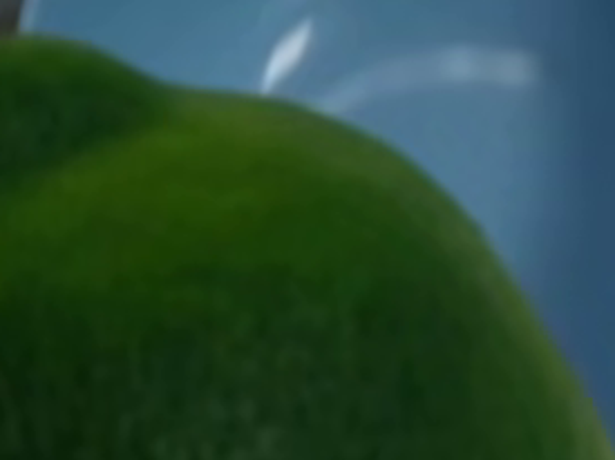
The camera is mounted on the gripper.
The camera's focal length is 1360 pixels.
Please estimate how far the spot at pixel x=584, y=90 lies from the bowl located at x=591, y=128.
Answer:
Roughly 1.1 centimeters
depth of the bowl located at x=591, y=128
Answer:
Roughly 39.0 centimeters
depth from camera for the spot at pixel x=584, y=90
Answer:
Roughly 39.2 centimeters
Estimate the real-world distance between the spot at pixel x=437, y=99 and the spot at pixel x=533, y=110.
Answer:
Roughly 2.8 centimeters
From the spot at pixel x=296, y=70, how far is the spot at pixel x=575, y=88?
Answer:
Roughly 8.0 centimeters
